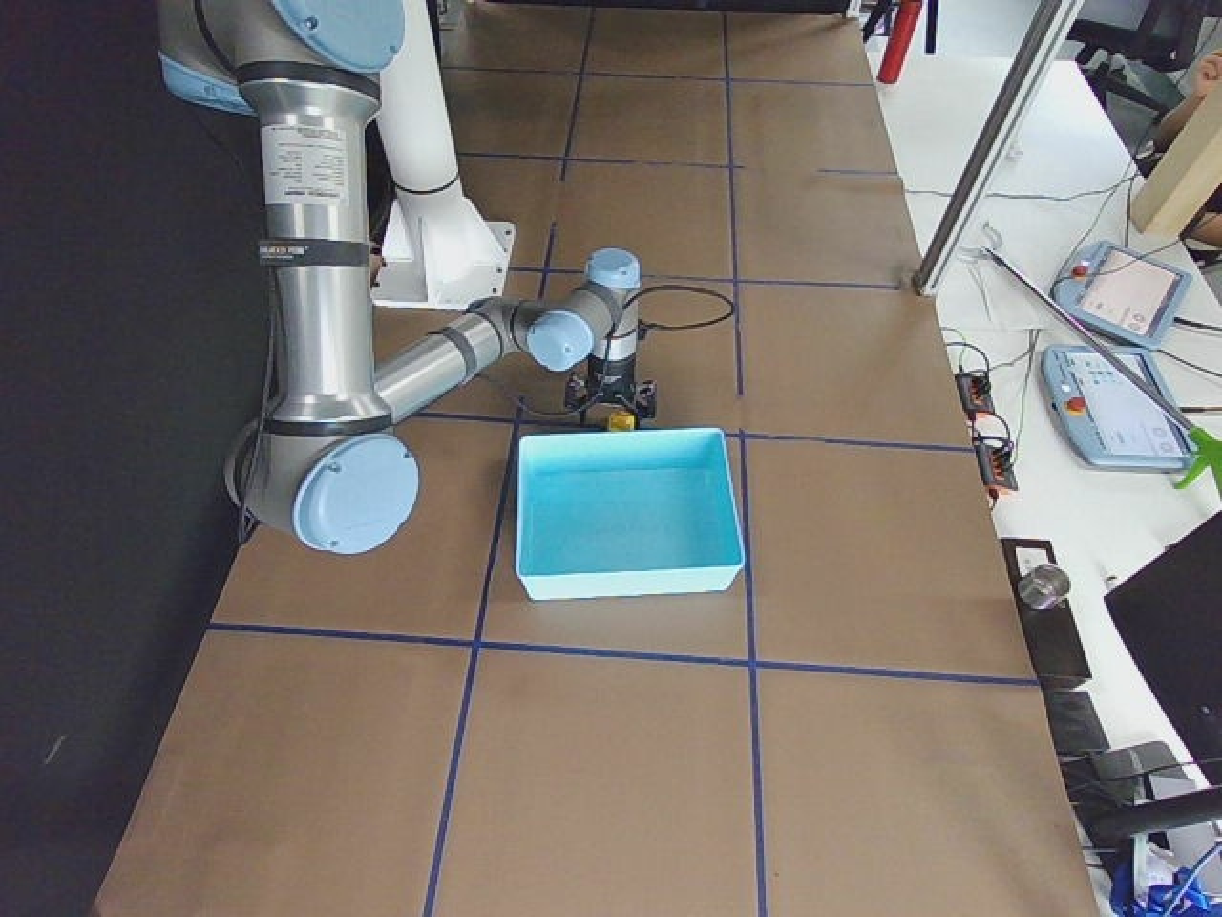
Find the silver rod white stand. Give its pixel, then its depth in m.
(1203, 449), 1.251 m
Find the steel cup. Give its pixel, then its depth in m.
(1043, 587), 1.086 m
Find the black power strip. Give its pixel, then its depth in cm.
(993, 457), 128.7 cm
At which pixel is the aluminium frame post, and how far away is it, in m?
(1049, 29), 1.015 m
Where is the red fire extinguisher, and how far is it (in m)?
(890, 67), 2.094 m
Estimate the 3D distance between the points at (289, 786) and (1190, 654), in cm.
114.9
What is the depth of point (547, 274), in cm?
148.4
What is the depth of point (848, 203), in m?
1.622
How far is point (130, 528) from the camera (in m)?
0.991
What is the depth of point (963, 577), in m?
1.085
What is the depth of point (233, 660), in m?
1.011
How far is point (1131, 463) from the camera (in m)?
1.301
